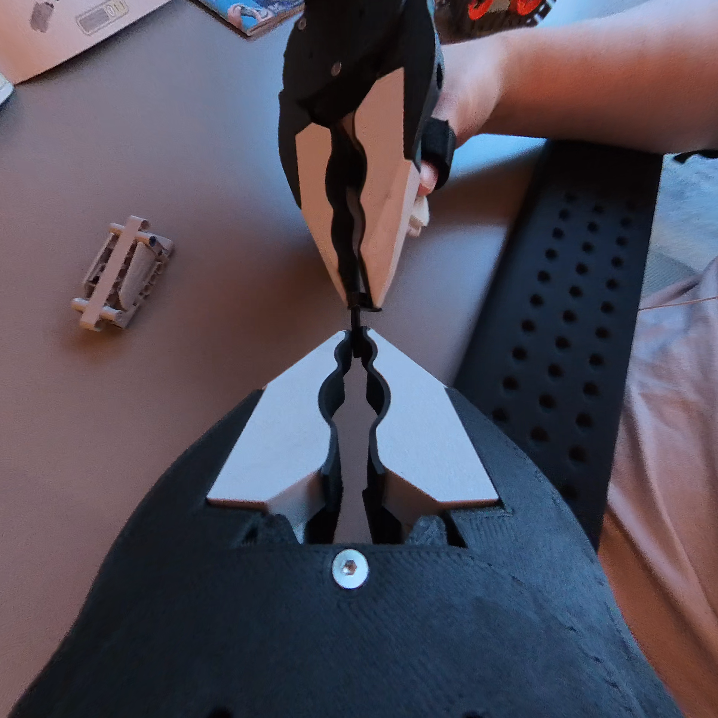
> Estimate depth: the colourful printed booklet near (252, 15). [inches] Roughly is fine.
The camera is 11 inches from the colourful printed booklet near (252, 15).
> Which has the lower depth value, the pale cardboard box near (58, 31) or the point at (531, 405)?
The point at (531, 405) is closest.
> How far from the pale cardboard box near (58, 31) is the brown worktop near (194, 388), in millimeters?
My estimate is 289 millimeters.
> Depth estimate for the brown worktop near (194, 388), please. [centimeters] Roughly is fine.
18 centimeters or so.
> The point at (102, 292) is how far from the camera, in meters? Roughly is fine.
The depth is 0.17 meters.
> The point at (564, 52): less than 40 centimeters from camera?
yes
